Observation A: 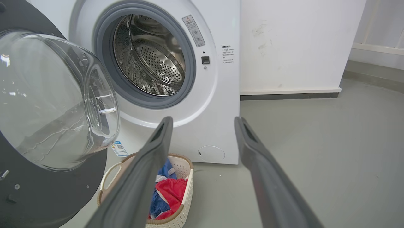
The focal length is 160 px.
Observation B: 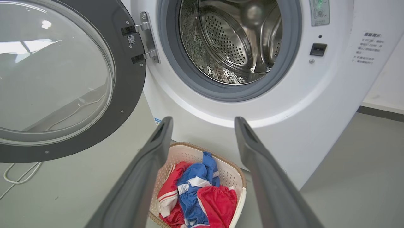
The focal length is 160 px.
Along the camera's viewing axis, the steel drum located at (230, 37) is 707 mm out.
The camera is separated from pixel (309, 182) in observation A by 604 mm.
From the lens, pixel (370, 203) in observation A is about 505 mm away.
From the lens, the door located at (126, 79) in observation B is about 436 mm away.
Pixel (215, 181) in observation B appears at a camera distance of 535 mm.
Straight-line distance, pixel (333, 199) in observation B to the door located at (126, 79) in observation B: 774 mm.
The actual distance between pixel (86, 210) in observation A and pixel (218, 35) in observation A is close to 810 mm.
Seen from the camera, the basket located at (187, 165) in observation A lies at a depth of 599 mm.
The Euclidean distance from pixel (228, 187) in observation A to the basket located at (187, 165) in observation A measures 198 mm.
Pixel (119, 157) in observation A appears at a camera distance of 844 mm.
